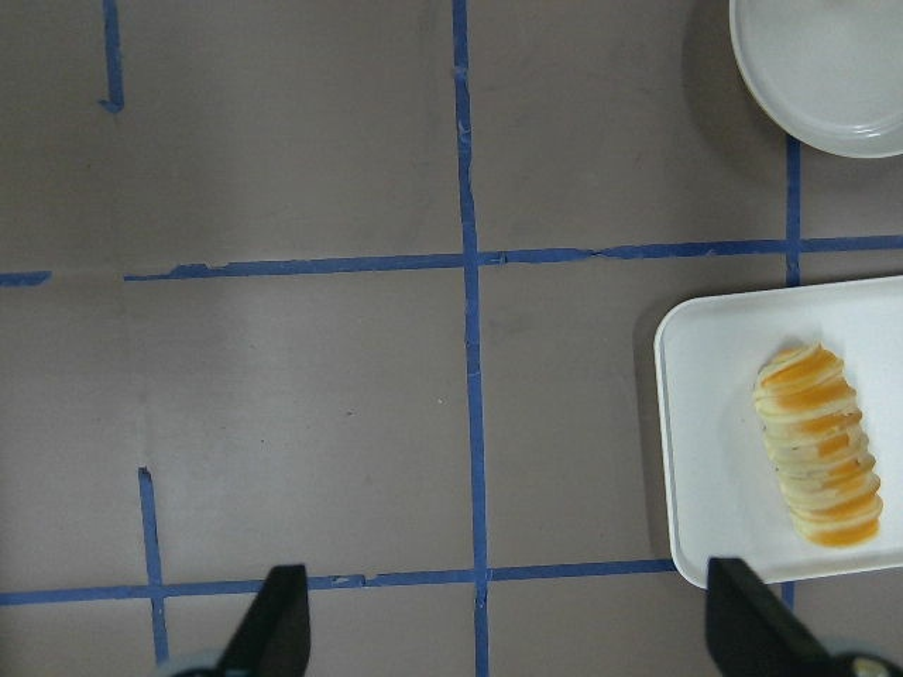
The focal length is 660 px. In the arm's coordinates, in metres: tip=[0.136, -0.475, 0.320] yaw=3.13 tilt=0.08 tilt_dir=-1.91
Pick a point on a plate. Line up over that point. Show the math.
Plate: pixel (716, 342)
Spot straight below the gripper: (461, 401)
Offset right in the picture ≈ 0.189 m
Offset up in the picture ≈ 0.039 m
Picture right, in the arm's axes = (cos(yaw), sin(yaw)) = (cos(3.13), sin(3.13)) = (-1.000, 0.012)
Picture up, in the arm's axes = (-sin(yaw), cos(yaw)) = (-0.012, -1.000)
Move = offset right × picture right + offset up × picture up = 0.189 × (-1.000, 0.012) + 0.039 × (-0.012, -1.000) = (-0.189, -0.037) m
Goal = tip + move = (0.136, -0.475) + (-0.189, -0.037) = (-0.053, -0.512) m
Distance to move = √((-0.189)² + (-0.037)²) = 0.193 m
Lined up before the move (within 0.02 m)? 0.193 ≥ 0.02, so no
